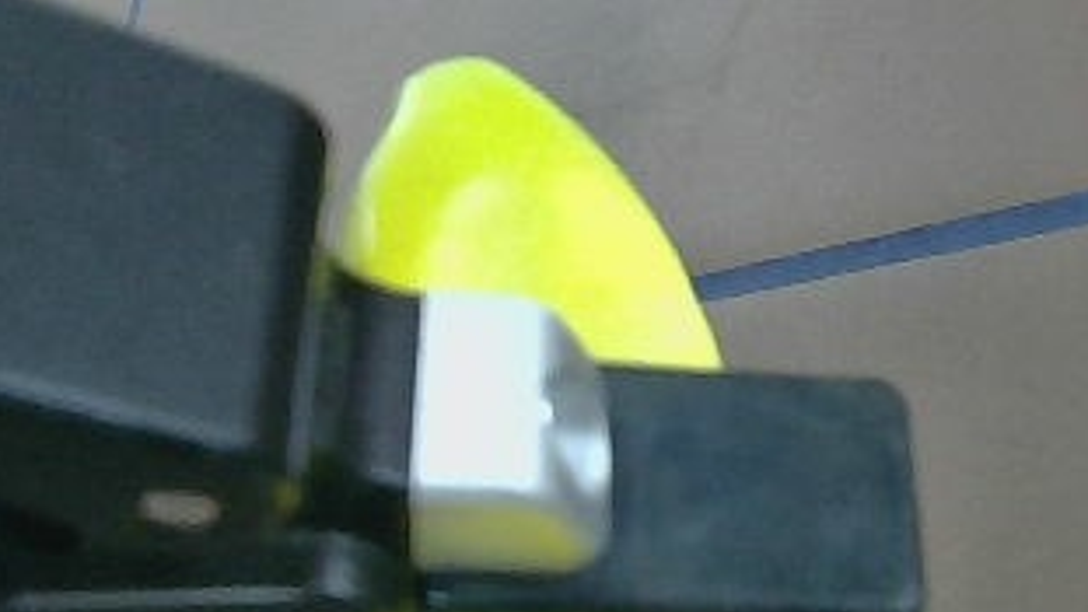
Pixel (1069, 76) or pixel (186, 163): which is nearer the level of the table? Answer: pixel (1069, 76)
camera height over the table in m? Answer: 0.351
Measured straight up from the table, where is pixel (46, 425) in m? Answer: 0.307
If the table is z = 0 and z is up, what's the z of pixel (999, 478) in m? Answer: 0.000
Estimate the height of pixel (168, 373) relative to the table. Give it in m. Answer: 0.302
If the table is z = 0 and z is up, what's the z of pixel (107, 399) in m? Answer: 0.305
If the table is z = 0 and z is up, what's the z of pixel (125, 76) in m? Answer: 0.309
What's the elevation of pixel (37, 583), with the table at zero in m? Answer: 0.291
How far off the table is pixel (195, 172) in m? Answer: 0.304
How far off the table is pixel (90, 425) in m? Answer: 0.305
